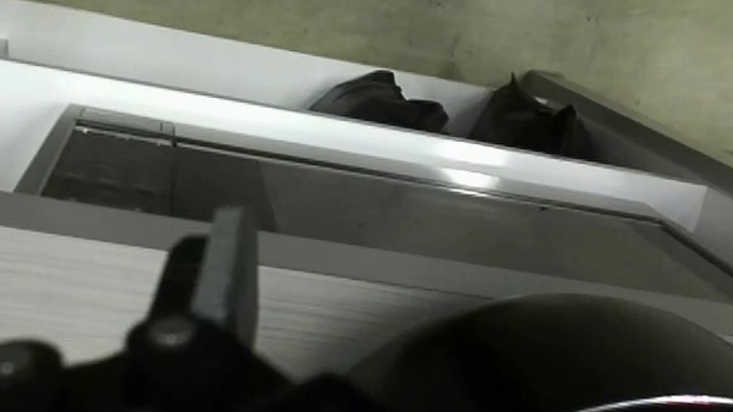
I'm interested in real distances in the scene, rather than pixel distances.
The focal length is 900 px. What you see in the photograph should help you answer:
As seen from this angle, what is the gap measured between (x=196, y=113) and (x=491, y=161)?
274 mm

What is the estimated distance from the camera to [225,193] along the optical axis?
0.610m

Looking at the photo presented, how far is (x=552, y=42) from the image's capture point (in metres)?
1.372

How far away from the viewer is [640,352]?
260mm

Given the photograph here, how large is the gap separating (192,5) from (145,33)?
11.8cm

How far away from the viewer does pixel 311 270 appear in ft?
1.071

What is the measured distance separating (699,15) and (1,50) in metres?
1.022

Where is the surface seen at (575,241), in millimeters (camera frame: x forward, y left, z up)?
(704, -161, -27)

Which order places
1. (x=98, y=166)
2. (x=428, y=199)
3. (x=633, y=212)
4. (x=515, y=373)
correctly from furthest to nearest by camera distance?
(x=633, y=212), (x=428, y=199), (x=98, y=166), (x=515, y=373)

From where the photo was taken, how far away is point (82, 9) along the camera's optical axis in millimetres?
1263

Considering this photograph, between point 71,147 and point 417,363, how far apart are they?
0.416 meters

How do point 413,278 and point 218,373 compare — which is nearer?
point 218,373

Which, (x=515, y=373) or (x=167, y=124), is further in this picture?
(x=167, y=124)

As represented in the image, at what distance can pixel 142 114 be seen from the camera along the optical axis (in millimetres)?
758

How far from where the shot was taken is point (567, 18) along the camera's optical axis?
1.364m

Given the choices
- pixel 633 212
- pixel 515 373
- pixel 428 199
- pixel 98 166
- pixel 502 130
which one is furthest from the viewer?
pixel 502 130

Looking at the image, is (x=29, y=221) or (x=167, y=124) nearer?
(x=29, y=221)

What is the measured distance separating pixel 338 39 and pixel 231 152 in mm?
664

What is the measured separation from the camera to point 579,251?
67.7 cm

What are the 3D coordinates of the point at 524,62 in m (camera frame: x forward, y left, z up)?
(1.377, -0.242, 0.221)

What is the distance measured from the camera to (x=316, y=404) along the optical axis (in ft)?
0.316

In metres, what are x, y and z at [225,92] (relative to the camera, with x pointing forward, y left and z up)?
(1.235, 0.197, 0.159)

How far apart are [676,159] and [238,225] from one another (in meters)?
0.829
